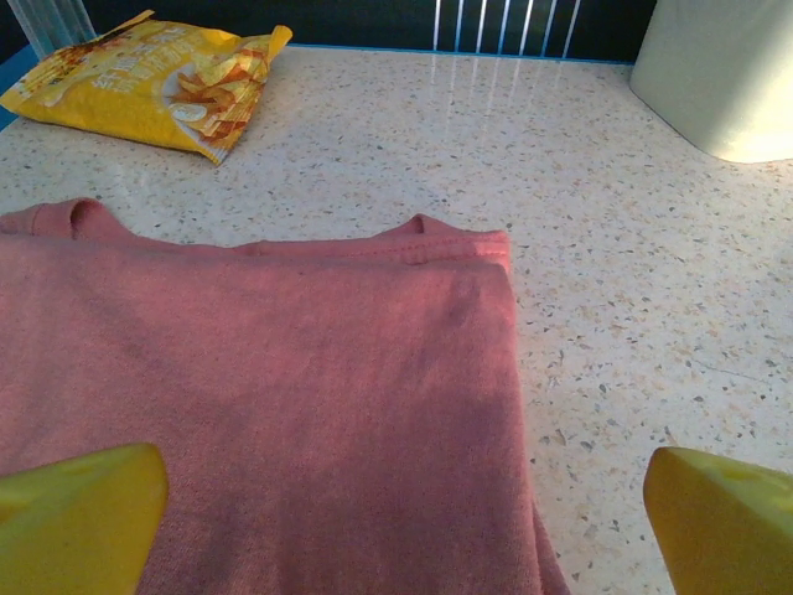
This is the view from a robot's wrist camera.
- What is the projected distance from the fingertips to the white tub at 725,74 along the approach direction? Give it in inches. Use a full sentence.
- Along the tool axis, the white tub at 725,74 sits beyond the tool tip by 9.2 in.
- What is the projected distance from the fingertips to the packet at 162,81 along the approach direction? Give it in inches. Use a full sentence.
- Along the tool axis, the packet at 162,81 sits beyond the tool tip by 9.8 in.
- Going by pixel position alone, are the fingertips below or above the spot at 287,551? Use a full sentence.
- In the photo, the fingertips are above the spot at 287,551.
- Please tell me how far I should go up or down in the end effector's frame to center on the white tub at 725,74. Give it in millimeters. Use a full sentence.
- The up/down offset of the white tub at 725,74 from the tool axis, in gripper coordinates, is 62 mm up.
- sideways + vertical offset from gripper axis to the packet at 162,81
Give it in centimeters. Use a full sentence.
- Aligning the claw with the packet at 162,81 in the gripper frame takes 14.8 cm to the left and 5.8 cm up.
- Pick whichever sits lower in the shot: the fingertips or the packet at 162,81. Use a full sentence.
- The fingertips are lower in the shot.
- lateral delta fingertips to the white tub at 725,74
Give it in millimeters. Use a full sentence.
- The side offset from the fingertips to the white tub at 725,74 works out to 181 mm to the right.
